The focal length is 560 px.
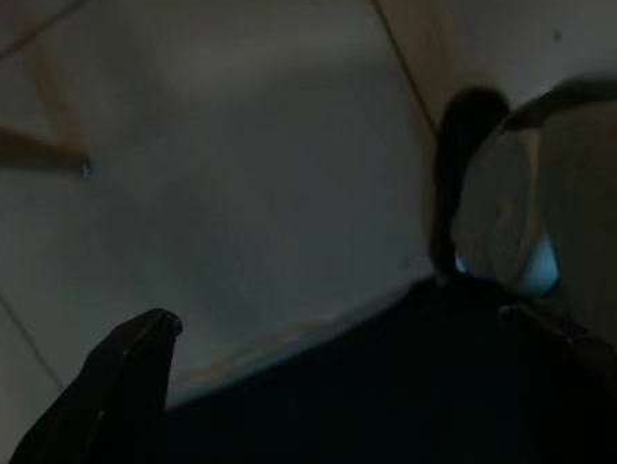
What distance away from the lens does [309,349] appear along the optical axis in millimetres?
626

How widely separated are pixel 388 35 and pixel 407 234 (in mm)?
202

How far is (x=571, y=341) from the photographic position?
86 millimetres

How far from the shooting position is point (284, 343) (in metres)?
0.629

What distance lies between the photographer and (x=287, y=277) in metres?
0.618

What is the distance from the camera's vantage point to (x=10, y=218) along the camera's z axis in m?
0.618

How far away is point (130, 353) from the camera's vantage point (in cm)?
8.5

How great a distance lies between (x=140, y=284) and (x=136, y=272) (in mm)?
15

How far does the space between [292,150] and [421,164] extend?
135mm

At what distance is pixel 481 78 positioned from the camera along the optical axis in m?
0.557

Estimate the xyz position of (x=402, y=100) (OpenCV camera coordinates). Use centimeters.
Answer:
(9.5, -13.2, 57.1)

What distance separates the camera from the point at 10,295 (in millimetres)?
638

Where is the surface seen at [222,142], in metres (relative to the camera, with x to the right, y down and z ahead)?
(-0.090, -0.094, 0.591)

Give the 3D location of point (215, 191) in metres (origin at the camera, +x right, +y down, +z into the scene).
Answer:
(-0.100, -0.043, 0.604)

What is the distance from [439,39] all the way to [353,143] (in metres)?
0.130

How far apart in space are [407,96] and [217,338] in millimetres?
335

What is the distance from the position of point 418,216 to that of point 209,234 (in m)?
0.227

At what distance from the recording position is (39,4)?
22.10 inches
